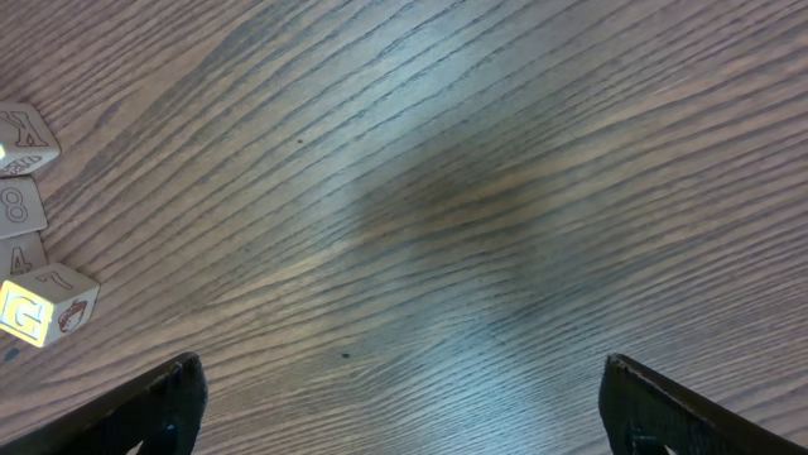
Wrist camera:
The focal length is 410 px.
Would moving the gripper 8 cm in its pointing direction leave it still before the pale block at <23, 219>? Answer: yes
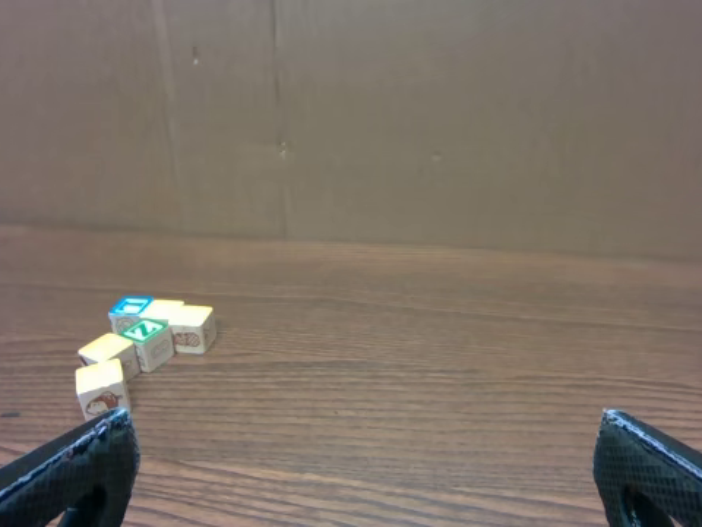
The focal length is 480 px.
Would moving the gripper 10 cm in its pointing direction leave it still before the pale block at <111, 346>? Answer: yes
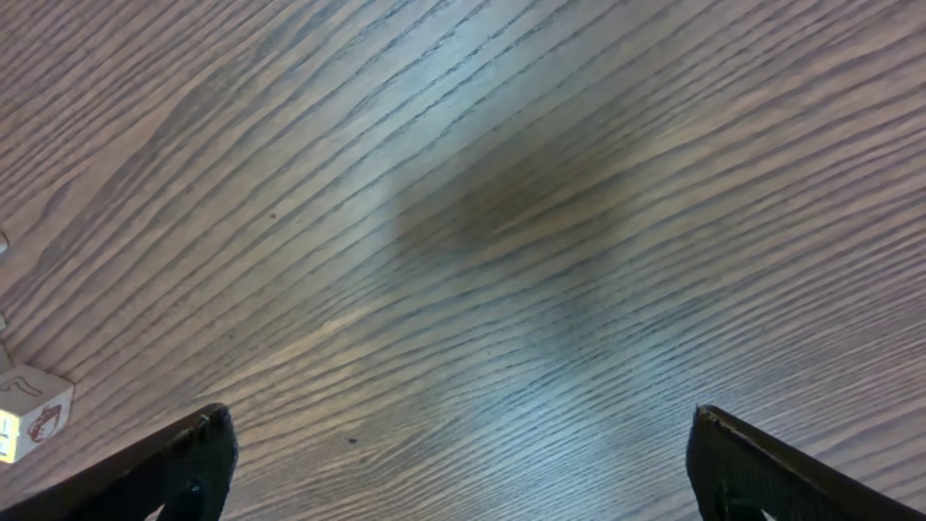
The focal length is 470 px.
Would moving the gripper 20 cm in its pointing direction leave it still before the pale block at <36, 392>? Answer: no
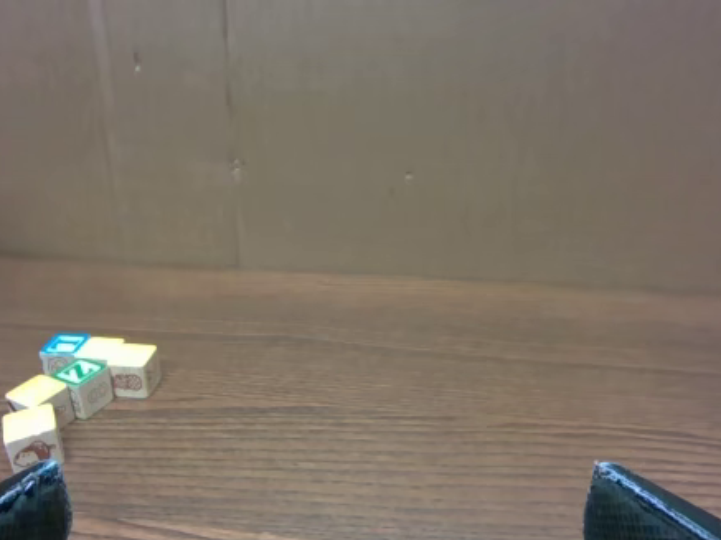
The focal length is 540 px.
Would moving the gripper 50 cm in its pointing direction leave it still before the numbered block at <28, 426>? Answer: no
